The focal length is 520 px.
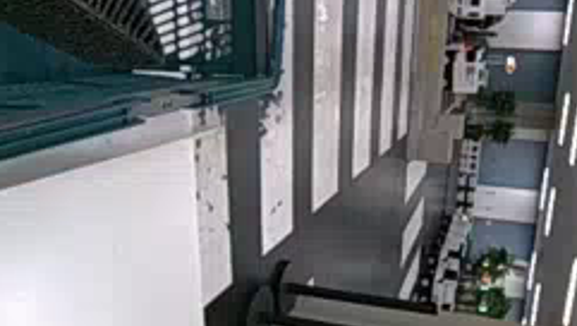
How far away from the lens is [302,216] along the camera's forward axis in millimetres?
3204

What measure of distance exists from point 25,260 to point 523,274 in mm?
14946

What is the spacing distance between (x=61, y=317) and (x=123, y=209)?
11.4 centimetres

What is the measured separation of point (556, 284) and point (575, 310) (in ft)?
6.487

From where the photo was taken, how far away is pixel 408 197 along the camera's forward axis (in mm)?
6943

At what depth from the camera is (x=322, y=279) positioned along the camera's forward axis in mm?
3662

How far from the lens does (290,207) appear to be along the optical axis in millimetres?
2989

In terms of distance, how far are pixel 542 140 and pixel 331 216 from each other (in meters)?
11.237

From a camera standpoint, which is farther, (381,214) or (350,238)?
(381,214)

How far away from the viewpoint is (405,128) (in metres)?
6.295

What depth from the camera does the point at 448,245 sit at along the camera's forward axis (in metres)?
10.508

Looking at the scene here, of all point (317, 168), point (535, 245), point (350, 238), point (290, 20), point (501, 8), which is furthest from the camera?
point (535, 245)

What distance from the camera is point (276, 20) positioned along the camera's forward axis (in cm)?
43.1

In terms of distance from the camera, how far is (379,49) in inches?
180.82

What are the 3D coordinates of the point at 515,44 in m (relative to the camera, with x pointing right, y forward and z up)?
(5.802, 12.880, 3.036)

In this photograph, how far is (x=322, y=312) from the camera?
10.224 feet

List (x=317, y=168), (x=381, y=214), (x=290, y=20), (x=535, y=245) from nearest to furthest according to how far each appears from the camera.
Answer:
1. (x=290, y=20)
2. (x=317, y=168)
3. (x=381, y=214)
4. (x=535, y=245)

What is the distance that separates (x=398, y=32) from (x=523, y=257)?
10503 millimetres

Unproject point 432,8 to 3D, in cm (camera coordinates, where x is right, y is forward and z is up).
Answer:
(186.1, 667.6, 198.9)

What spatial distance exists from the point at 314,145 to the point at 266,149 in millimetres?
695

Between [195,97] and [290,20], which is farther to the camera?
[290,20]

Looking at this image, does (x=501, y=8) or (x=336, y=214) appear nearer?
(x=336, y=214)

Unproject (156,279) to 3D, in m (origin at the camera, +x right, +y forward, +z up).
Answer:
(-0.142, 0.581, -0.128)
